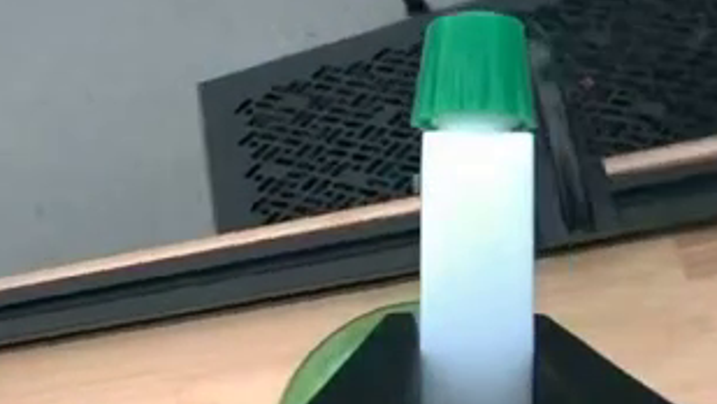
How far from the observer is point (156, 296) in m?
0.28

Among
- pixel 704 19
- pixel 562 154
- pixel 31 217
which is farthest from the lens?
pixel 31 217

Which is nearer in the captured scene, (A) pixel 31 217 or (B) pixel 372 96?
(B) pixel 372 96

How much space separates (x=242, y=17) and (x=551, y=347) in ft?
4.53

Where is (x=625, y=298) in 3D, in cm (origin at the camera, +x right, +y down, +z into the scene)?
(9.1, 3.3, 24.9)

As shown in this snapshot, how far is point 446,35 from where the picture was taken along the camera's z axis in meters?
0.10

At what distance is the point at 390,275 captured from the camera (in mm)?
261

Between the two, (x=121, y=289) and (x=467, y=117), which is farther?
(x=121, y=289)

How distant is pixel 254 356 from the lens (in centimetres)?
27.3

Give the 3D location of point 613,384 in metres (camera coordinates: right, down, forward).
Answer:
(0.027, 0.019, 0.078)

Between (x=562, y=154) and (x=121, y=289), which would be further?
(x=121, y=289)

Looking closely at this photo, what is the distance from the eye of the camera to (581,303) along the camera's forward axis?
25.1 centimetres

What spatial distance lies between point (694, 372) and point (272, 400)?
0.14 meters

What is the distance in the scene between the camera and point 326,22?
135.1 centimetres

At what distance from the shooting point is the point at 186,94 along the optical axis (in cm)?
137.4

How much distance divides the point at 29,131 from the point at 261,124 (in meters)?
0.97

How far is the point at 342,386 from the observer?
79mm

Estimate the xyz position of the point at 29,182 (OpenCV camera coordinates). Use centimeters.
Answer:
(-60.4, -3.6, 139.4)

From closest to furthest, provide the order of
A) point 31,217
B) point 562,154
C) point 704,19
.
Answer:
point 562,154 → point 704,19 → point 31,217

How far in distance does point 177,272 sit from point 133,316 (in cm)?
2.3

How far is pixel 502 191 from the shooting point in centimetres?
9.0

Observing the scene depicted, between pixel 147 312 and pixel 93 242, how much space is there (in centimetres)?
110.2
